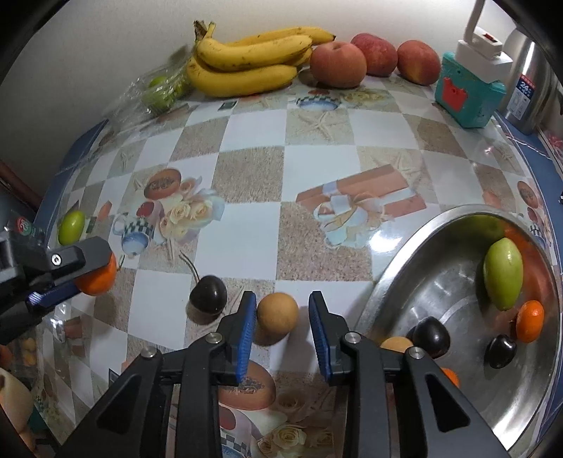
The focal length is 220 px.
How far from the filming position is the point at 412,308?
0.12 m

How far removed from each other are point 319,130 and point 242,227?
0.400 feet

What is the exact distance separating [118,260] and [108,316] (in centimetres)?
6.0

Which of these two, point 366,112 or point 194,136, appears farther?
point 194,136

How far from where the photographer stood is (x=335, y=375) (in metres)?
0.07

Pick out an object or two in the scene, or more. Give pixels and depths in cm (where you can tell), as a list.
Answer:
- steel kettle (531, 74)
- steel bowl (398, 268): 10.5 cm
- dark plum (208, 294): 13.1 cm
- teal toy box (465, 95)
- round tan fruit (277, 312): 11.1 cm
- green fruit (502, 278)

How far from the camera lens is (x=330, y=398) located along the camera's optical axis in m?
0.11

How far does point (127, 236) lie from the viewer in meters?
0.19

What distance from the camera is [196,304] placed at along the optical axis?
133 mm

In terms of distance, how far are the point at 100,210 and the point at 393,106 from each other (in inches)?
15.63

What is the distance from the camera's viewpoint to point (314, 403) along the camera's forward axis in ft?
0.37

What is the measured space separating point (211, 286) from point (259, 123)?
0.17 meters

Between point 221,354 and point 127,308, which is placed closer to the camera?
point 221,354

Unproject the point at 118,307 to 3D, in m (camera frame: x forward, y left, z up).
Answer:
(0.159, 0.157, -0.063)

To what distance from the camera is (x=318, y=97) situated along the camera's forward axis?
0.702 ft

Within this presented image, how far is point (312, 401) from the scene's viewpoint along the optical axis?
112 millimetres

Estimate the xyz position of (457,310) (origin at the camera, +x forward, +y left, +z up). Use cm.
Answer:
(11.4, -13.1, -5.1)

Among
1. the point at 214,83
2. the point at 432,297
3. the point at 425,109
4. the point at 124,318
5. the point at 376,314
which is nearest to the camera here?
the point at 376,314
